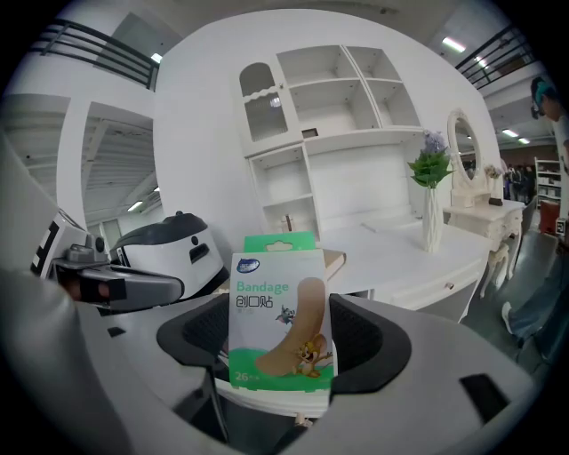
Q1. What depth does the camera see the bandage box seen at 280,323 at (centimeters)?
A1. 7.6 centimeters

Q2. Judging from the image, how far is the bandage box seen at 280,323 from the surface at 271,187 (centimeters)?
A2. 85.9 centimeters

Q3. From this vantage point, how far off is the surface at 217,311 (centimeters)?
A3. 6.8 centimeters

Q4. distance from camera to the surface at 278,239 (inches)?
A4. 4.2 inches

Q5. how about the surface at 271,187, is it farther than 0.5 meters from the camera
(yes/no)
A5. yes

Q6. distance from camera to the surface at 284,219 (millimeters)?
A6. 687 millimeters

